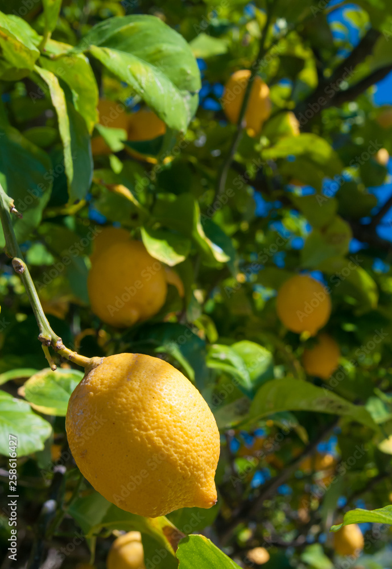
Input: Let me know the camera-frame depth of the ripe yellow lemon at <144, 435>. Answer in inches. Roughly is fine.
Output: 17 in.
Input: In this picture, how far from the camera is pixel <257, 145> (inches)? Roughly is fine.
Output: 30 in.
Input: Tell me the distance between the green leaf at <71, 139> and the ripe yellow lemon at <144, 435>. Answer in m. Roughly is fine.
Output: 0.21 m.
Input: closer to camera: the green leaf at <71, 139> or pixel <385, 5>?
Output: The green leaf at <71, 139>.
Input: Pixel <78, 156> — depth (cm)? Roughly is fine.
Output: 53 cm.
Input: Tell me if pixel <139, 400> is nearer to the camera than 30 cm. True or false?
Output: False.
